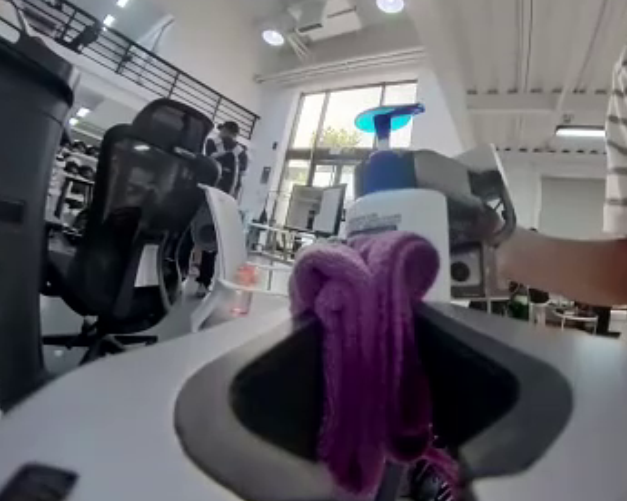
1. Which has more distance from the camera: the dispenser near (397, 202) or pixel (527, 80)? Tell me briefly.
Depth comparison of pixel (527, 80) and the dispenser near (397, 202): the farther is pixel (527, 80).
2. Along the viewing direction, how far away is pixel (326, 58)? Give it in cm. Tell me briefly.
Pixel (326, 58) has a depth from the camera of 495.8 cm.
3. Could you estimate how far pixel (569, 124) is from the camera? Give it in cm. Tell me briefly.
Pixel (569, 124) lies at roughly 209.4 cm from the camera.
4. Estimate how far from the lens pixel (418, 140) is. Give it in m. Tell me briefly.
Pixel (418, 140) lies at roughly 4.256 m from the camera.
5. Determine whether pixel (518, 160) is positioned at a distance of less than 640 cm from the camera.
Yes
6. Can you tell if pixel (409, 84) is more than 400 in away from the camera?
No
